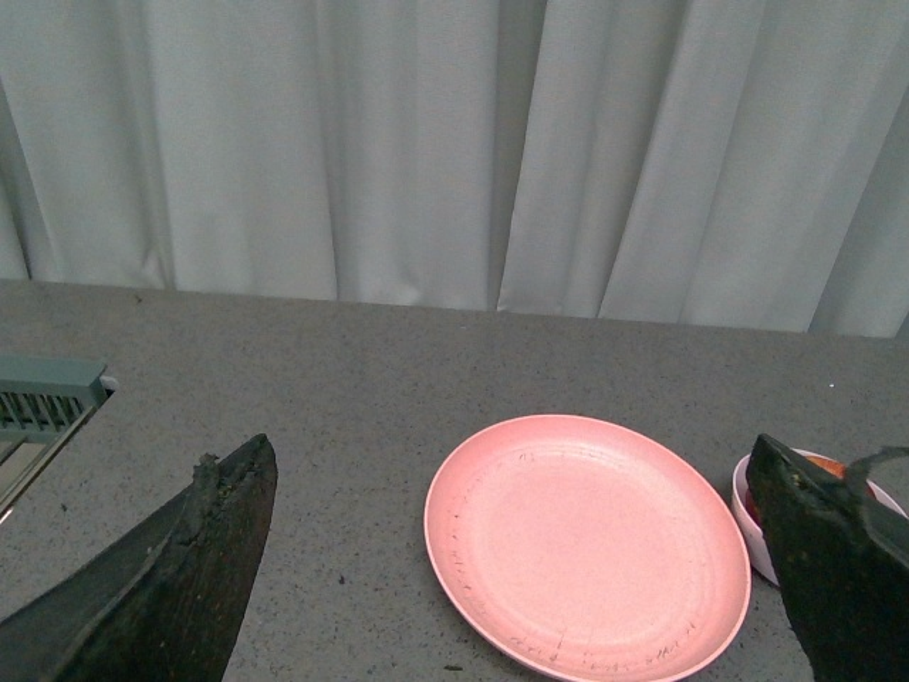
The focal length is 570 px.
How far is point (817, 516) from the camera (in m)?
0.08
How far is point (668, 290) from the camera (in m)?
0.68
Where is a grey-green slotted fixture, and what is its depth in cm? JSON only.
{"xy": [43, 399], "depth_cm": 57.0}
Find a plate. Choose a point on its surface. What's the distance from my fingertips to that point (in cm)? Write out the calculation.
Where the fingertips would meet: at (510, 452), depth ≈ 10.2 cm
Plate: at (585, 543), depth ≈ 41.6 cm
Forward = object depth − fingertip depth = 41.6 − 10.2 = 31.4 cm
Right of the fingertips ≈ 8.7 cm
Down from the fingertips ≈ 12.4 cm
Distance = √(forward² + right² + down²) = √(31.4² + 8.7² + 12.4²) = 34.9 cm
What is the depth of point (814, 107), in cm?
56.4
